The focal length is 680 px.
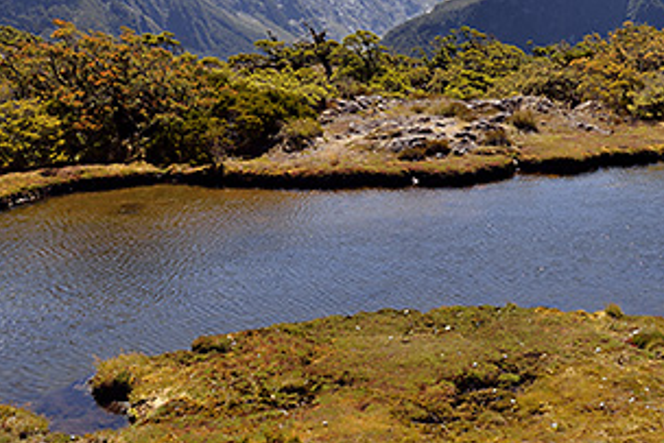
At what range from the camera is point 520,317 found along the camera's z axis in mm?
25711

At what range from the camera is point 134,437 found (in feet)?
68.0

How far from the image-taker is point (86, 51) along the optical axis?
69912 millimetres

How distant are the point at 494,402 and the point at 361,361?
5.07 m

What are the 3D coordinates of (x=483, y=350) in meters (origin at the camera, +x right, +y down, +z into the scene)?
(5.22, 4.34, 23.14)

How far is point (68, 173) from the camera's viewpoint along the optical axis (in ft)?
196

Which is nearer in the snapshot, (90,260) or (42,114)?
(90,260)

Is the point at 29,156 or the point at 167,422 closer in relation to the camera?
the point at 167,422

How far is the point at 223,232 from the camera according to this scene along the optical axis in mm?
44151

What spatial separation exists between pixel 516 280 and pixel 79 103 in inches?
1917

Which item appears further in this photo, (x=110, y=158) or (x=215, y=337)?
(x=110, y=158)

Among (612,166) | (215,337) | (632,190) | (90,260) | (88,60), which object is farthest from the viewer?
(88,60)

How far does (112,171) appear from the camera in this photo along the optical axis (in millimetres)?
61107

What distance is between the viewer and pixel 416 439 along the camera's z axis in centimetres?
1839

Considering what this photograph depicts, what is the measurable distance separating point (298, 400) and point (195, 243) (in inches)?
866

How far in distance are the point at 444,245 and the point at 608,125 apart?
145ft

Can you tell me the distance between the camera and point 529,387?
20756mm

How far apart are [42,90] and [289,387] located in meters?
58.3

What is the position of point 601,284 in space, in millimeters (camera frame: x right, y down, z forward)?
(12533, 2997, 30377)

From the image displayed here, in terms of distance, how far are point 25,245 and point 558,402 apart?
112 ft

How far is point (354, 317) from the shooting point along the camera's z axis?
27.7 metres

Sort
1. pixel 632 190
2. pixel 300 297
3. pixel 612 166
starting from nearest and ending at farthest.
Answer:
pixel 300 297 → pixel 632 190 → pixel 612 166

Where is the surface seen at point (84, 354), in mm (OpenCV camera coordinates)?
(-9055, 4847, 28868)
